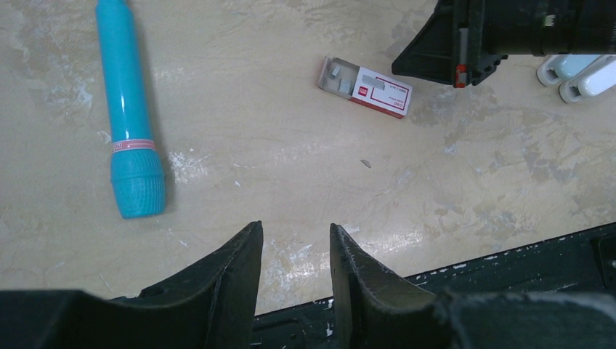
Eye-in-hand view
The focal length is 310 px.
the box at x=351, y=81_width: 0.04 m
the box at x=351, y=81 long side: 0.11 m
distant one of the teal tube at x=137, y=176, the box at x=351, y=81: the box
